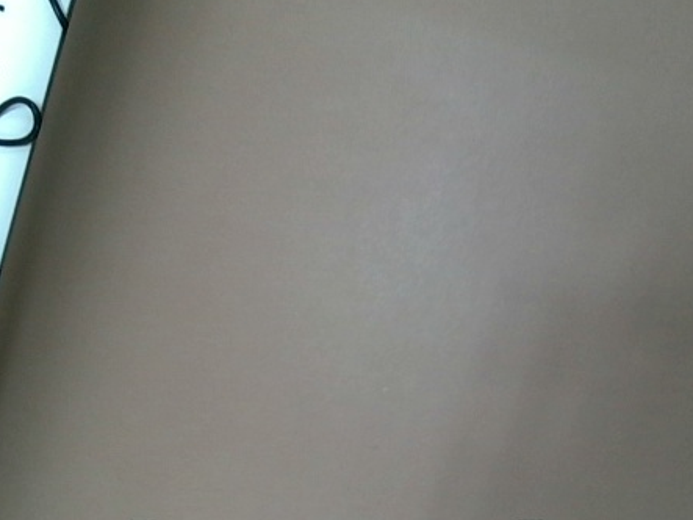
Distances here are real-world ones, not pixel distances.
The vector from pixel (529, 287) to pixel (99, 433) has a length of 15.0 inches.
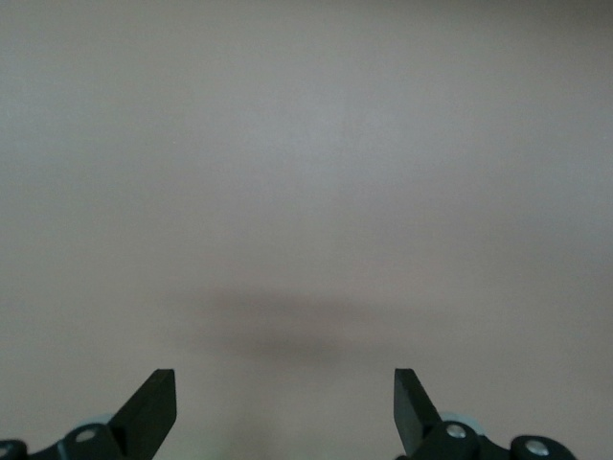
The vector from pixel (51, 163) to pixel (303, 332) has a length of 20.1 inches.
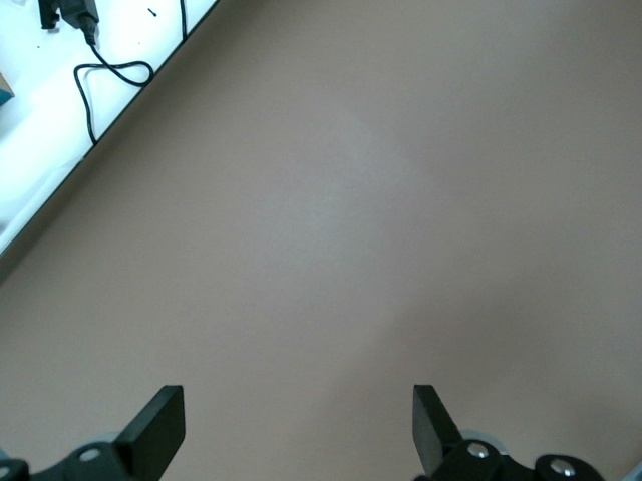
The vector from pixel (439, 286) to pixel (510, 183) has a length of 7.1 inches.
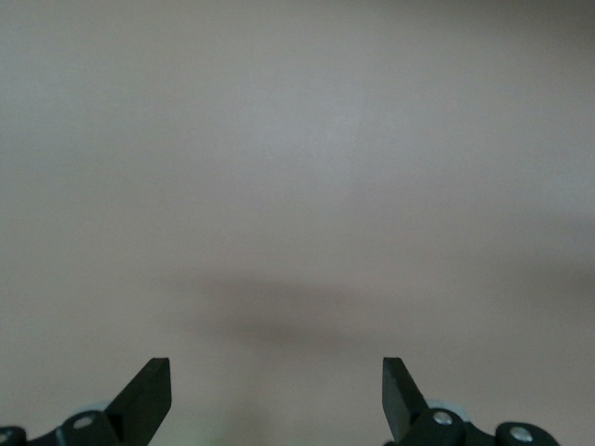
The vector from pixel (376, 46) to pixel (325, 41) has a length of 3.2 inches.
